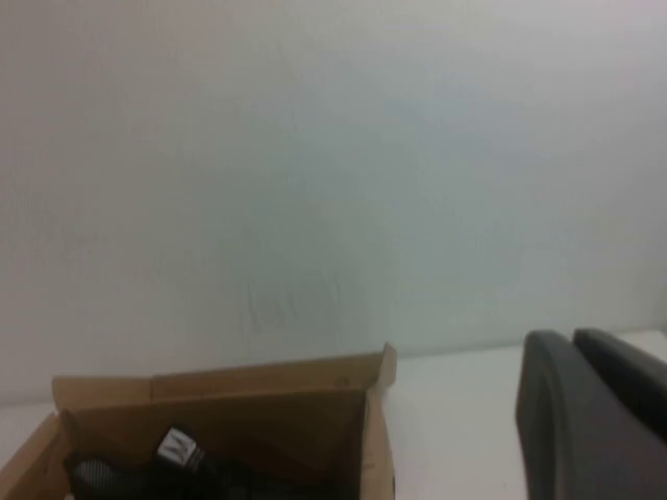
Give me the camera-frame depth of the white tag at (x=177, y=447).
Roughly 54.3 cm.
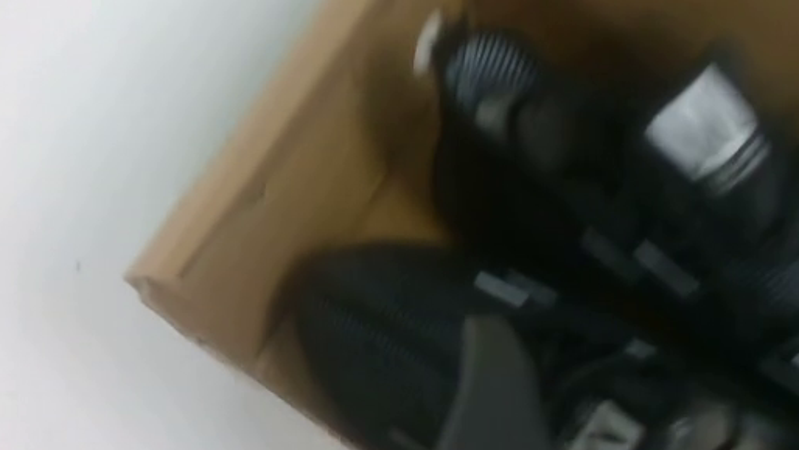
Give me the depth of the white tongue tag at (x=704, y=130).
Roughly 33.2 cm.
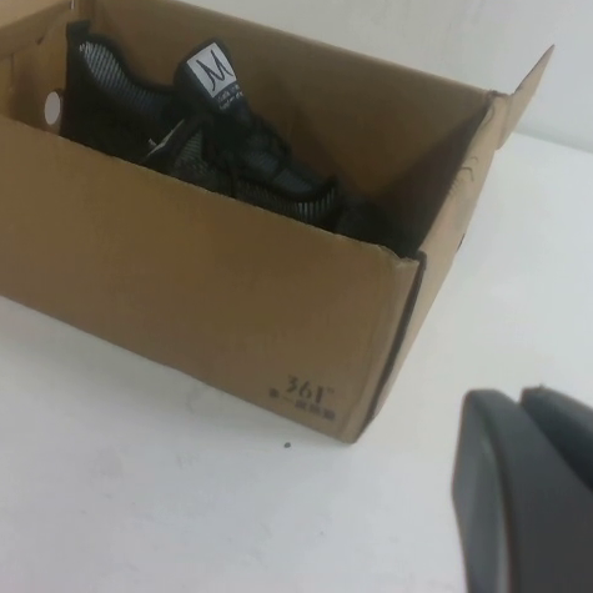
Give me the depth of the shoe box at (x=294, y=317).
Roughly 35.4 cm.
